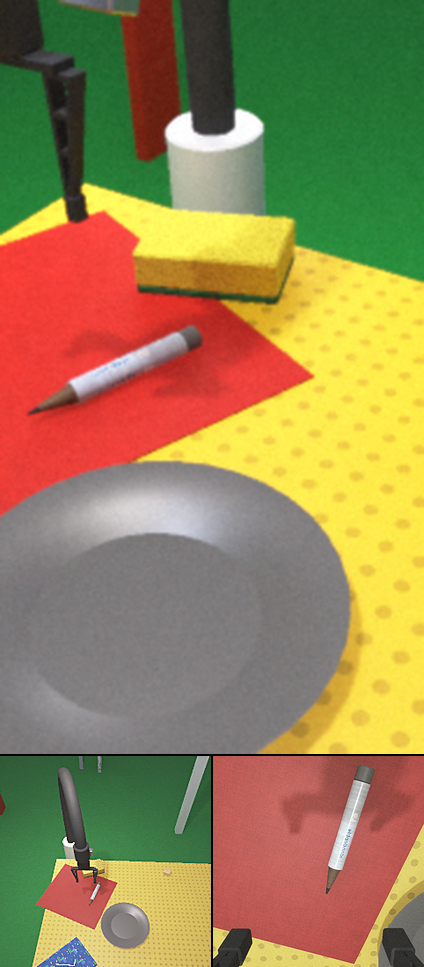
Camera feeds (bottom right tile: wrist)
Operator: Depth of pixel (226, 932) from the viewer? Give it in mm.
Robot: 269
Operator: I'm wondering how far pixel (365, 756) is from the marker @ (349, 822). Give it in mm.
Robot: 61
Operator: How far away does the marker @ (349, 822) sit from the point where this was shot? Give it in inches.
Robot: 8.2
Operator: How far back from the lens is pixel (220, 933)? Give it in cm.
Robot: 26.9
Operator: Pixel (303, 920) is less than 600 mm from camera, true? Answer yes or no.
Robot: yes
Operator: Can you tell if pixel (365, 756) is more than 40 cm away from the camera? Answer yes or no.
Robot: no
